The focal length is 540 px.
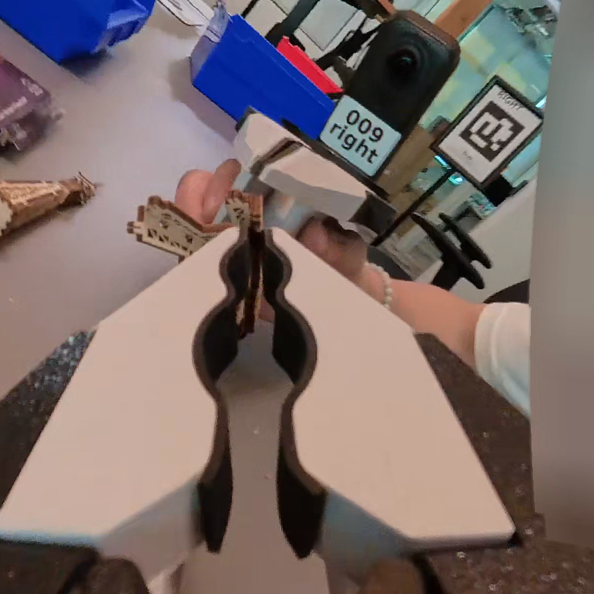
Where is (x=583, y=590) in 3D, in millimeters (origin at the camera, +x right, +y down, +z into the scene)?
(31, 32, 62)

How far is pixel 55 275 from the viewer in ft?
0.83

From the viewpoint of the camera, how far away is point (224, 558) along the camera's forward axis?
211mm

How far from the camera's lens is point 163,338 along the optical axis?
0.09 metres

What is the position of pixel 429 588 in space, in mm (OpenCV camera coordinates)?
(14, 33, 62)

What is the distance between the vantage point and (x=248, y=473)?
25.7 cm

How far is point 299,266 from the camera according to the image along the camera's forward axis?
0.380 feet

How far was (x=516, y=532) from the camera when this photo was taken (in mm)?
68

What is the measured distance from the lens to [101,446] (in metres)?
0.07

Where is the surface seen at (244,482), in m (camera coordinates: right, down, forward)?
(-0.026, 0.087, 0.250)

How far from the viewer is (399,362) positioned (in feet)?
0.30

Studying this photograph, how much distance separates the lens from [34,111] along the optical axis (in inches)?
12.36
